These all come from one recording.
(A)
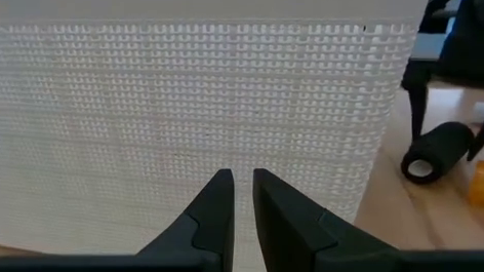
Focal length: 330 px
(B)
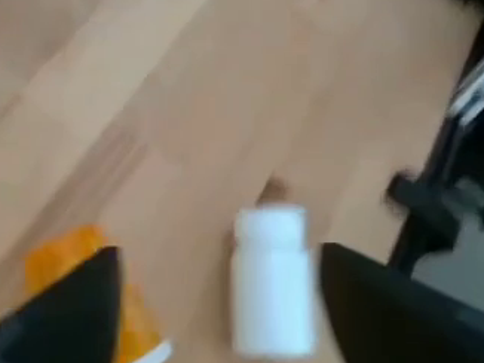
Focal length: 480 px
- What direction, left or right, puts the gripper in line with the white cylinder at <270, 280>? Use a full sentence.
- Compared with the jaws, the white cylinder at <270, 280> is off to the right.
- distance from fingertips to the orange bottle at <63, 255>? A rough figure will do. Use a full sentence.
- The distance separating the orange bottle at <63, 255> from the fingertips is 117 mm.
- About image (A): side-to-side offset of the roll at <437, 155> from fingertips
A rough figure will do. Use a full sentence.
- In the left-right direction, the roll at <437, 155> is displaced from the claw by 218 mm to the right.
